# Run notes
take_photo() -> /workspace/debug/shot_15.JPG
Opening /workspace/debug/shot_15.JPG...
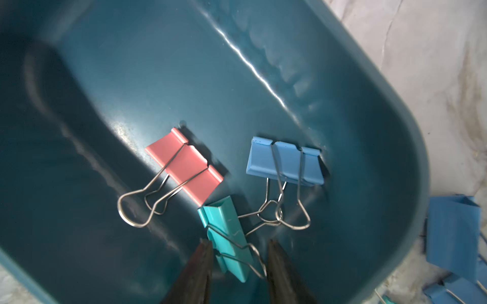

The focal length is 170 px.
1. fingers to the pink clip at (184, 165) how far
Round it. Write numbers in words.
six centimetres
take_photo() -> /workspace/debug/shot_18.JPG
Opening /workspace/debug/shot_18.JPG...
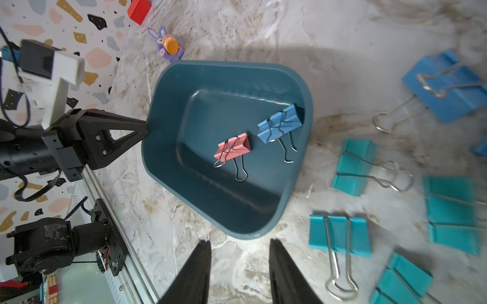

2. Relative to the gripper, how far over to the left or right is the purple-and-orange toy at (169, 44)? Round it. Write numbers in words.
thirteen centimetres left
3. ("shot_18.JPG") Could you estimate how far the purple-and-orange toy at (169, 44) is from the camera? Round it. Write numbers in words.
thirty-two centimetres
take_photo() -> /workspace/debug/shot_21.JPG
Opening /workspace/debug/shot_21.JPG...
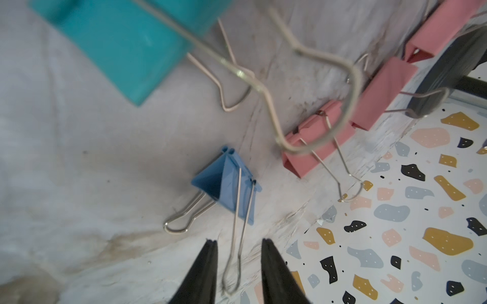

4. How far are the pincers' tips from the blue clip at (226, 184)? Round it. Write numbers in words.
four centimetres
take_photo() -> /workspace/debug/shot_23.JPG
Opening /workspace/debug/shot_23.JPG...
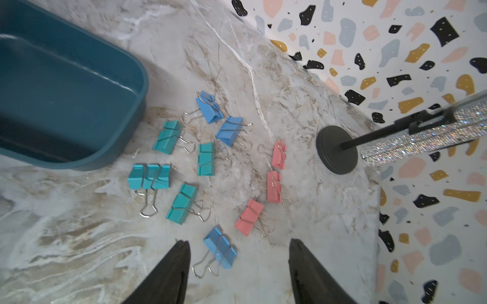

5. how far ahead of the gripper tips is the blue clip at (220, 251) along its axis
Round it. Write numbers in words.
nine centimetres
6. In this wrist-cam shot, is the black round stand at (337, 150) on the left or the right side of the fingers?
right
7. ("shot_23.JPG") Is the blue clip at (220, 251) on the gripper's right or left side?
left
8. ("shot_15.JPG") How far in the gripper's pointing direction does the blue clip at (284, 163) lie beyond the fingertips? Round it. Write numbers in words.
four centimetres
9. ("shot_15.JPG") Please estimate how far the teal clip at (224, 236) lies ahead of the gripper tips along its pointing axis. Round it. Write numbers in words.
two centimetres
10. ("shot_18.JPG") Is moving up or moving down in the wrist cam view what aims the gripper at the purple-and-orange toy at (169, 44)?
up
